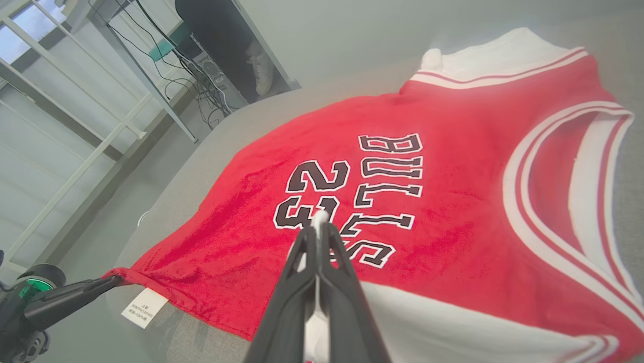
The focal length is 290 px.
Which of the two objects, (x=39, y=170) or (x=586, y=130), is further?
(x=39, y=170)

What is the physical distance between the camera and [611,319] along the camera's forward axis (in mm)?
131

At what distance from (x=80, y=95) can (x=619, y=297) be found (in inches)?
86.26

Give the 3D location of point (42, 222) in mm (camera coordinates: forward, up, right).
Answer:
(1608, -242, -1656)

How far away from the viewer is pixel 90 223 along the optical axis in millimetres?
1674

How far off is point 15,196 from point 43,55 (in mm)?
800

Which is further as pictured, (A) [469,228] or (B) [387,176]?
(B) [387,176]

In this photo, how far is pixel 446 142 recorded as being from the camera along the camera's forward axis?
263 mm

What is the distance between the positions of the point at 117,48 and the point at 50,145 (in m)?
0.911

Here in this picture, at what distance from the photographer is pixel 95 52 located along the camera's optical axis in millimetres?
1575

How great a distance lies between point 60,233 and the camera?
164.7 cm

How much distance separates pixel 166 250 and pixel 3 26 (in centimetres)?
195.3

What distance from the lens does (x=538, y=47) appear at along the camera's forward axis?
0.954 ft

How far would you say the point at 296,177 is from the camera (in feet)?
1.075

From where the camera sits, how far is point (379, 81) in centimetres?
41.3

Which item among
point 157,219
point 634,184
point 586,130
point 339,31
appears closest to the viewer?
point 634,184

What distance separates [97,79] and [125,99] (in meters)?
0.175

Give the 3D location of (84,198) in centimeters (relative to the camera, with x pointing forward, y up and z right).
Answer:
(171.7, -10.7, -147.7)

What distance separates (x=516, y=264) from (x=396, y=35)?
2.069 feet

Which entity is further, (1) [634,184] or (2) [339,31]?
(2) [339,31]

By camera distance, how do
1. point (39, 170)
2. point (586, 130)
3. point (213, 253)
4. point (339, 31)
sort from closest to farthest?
point (586, 130) < point (213, 253) < point (339, 31) < point (39, 170)

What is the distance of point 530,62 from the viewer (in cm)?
27.8

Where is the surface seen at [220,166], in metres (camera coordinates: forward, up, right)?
(0.483, 0.025, -0.172)
